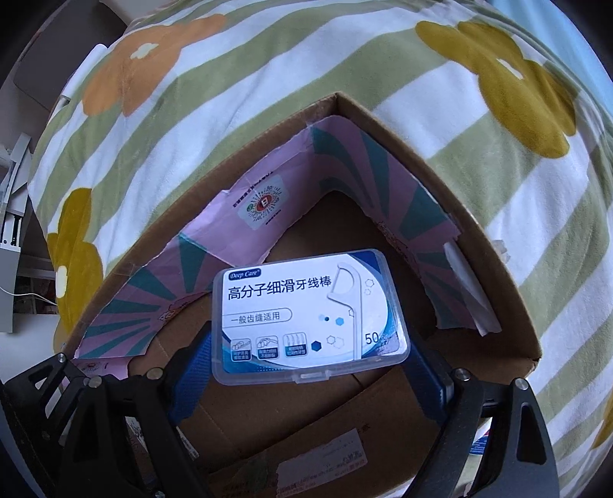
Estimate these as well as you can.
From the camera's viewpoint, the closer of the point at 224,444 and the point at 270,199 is the point at 270,199.
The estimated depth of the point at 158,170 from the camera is 0.178 m.
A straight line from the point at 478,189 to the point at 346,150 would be 0.111 m long.
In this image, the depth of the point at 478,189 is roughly 0.130 m.
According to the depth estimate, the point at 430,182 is 0.073 m from the camera.
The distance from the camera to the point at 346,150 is 0.099 m.
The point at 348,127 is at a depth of 0.085 m.
